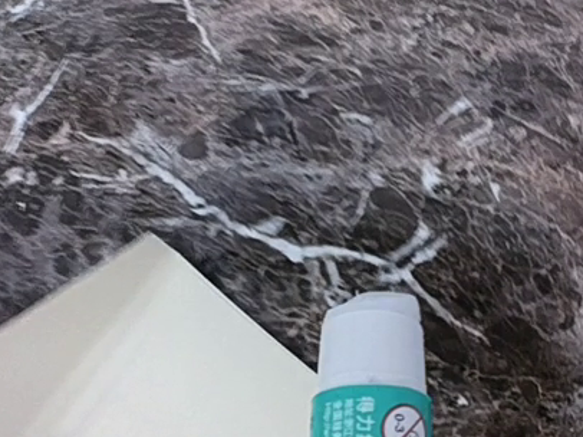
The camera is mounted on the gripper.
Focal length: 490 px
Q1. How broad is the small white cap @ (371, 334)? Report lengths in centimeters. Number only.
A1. 2.0

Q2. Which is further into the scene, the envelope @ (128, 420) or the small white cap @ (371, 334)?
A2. envelope

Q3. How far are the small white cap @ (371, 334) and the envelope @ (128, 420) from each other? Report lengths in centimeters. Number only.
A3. 14.6

